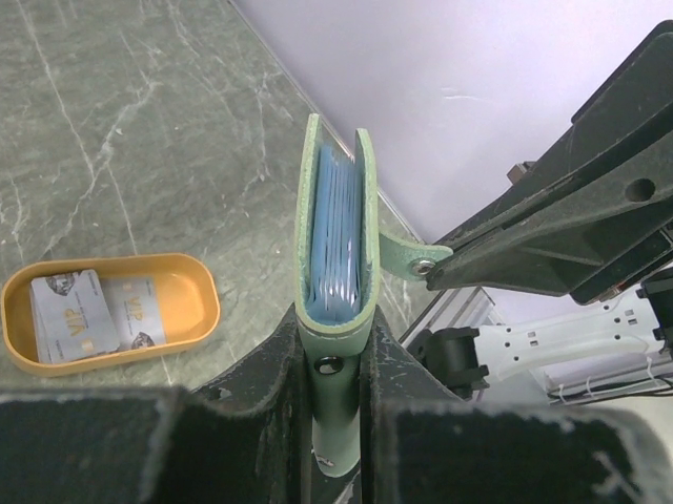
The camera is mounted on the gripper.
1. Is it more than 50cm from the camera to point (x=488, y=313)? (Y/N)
Y
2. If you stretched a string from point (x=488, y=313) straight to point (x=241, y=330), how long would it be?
~48.4cm
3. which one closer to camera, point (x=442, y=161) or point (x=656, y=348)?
point (x=656, y=348)
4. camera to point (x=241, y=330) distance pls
~55.6cm
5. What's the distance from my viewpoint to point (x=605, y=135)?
~15.8cm
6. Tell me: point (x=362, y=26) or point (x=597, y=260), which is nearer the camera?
point (x=597, y=260)
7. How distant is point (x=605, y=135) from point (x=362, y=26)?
~69.6cm
